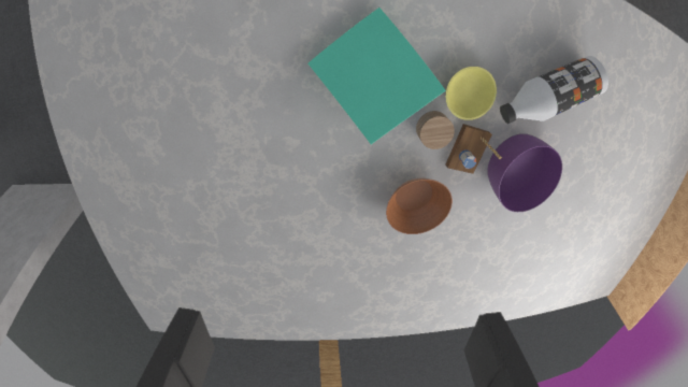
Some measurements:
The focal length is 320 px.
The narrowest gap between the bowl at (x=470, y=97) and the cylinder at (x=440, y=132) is 1.0cm.
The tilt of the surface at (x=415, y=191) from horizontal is 0 degrees.
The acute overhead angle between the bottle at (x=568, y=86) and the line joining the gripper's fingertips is 27 degrees.
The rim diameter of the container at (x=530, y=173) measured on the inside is 13.4cm.
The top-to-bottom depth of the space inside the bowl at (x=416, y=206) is 3.8cm.
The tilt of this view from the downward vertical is 35 degrees.
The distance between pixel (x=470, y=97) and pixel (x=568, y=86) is 16.0cm.
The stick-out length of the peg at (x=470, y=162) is 2.2cm.
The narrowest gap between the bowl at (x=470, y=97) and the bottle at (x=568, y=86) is 1.2cm.
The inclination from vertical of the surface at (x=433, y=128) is 90 degrees.
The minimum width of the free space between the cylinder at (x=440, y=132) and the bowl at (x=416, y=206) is 4.7cm.
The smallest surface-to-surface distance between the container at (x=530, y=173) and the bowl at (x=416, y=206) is 7.9cm.
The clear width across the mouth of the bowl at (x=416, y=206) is 11.2cm.
